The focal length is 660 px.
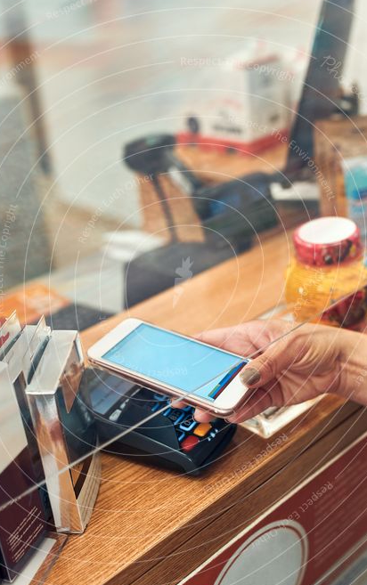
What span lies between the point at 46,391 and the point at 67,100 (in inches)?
14.4

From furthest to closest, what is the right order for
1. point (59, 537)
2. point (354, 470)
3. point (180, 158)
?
point (180, 158) → point (354, 470) → point (59, 537)

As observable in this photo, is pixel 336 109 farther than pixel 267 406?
Yes

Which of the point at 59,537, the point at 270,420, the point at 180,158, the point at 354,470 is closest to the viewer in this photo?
the point at 59,537

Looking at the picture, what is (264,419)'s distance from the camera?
60 cm

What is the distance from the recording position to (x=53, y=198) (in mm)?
710

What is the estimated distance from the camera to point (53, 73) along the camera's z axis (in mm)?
696

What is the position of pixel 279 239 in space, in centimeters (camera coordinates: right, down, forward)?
(12, -7, 85)

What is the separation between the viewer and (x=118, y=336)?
0.60m

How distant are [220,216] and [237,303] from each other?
0.61ft

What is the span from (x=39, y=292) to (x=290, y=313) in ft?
0.86

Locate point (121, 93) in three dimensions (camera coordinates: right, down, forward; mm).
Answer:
(-69, -222, 738)

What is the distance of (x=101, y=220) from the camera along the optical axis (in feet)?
2.36

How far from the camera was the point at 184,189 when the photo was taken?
0.86 metres

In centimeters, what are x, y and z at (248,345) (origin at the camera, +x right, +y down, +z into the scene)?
(6, 5, 62)

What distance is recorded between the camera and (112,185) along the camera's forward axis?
2.36 feet

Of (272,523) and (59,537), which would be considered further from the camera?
(272,523)

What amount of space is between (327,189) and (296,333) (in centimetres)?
34

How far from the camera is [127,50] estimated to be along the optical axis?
0.74 metres

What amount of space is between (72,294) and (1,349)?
22 cm

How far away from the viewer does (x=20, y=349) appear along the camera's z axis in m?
0.48

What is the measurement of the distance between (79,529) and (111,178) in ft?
1.23
